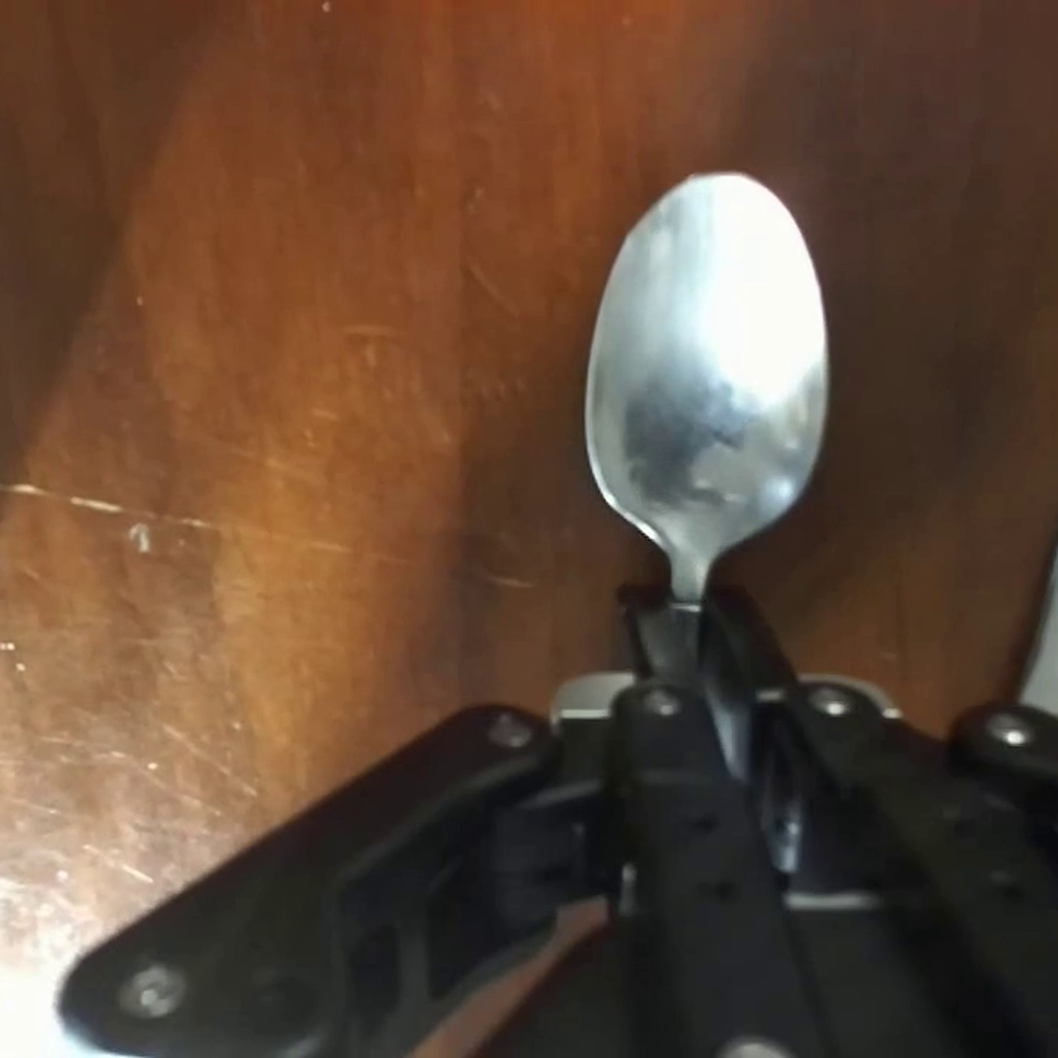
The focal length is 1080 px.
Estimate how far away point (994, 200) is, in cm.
15.2
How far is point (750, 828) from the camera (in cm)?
9.7
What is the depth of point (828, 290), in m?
0.157
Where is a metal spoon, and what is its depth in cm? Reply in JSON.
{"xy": [703, 409], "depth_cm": 14.8}
